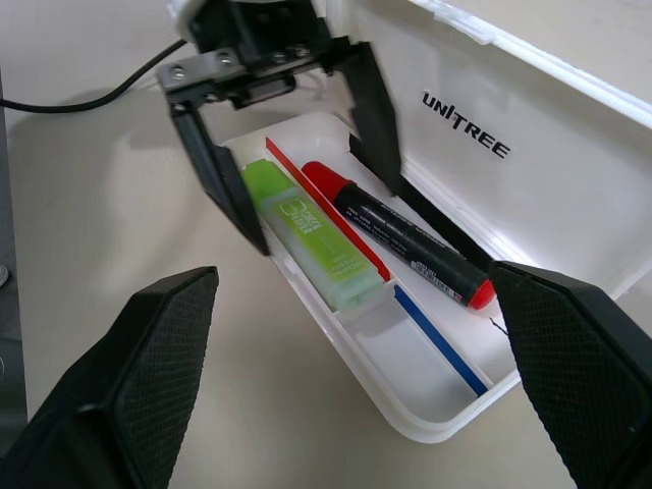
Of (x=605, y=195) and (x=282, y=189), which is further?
(x=282, y=189)

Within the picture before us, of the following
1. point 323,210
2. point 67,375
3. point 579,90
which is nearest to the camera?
point 67,375

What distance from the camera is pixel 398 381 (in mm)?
169

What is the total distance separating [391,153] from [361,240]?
0.044 m

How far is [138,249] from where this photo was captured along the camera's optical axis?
0.696 ft

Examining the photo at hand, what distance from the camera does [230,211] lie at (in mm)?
164

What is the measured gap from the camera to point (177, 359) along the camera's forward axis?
74 mm

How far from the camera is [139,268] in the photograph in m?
0.204

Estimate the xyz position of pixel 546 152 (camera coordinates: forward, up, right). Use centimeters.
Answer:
(15.4, 3.6, 8.7)

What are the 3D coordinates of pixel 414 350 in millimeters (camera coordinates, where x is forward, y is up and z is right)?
(179, -47, 41)

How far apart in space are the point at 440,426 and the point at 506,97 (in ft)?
0.427

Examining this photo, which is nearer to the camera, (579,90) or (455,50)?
(579,90)

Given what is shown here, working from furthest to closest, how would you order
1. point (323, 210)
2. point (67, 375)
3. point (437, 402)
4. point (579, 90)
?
point (323, 210) > point (437, 402) > point (579, 90) > point (67, 375)

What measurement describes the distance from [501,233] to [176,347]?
6.73 inches

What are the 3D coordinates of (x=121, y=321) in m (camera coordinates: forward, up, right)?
(0.068, -0.013, -0.034)

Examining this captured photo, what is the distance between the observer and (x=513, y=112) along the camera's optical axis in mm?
160

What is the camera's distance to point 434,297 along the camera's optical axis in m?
0.197

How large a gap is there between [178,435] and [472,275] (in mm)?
150

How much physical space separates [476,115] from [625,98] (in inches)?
2.69

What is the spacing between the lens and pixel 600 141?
13.1 cm

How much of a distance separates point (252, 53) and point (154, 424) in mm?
128

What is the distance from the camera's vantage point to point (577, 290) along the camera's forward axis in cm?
7.3

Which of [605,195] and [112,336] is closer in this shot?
[112,336]
